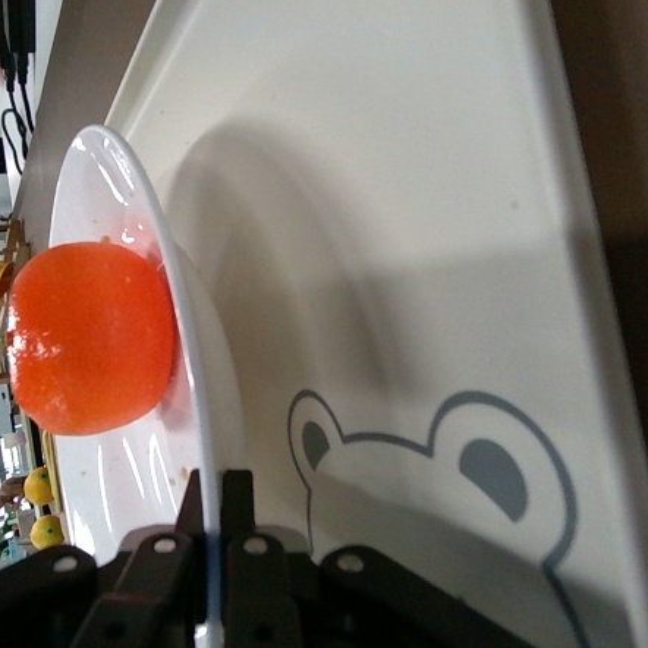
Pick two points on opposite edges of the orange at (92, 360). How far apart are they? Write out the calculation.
Real size ≈ 7.0 cm
Edge pixels: (92, 242), (92, 433)
Size in the image = 433 − 242 = 191 px
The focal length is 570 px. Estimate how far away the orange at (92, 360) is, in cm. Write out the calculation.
Distance from the camera = focal length × real size / size in the image = 570 × 7.0 / 191 = 20.9 cm
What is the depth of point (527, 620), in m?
0.110
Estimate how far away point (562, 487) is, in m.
0.099
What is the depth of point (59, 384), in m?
0.191
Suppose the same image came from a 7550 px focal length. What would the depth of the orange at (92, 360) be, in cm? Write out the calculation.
Distance from the camera = focal length × real size / size in the image = 7550 × 7.0 / 191 = 276.7 cm
